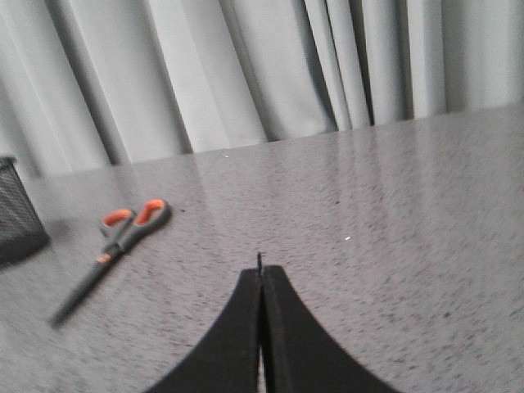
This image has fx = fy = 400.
Operator: Distance from the jaw tips to the scissors at (124,227) along the approach axis in cm?
Robot: 27.9
Operator: Operator check: the scissors at (124,227) left or right of TCP?
Robot: left
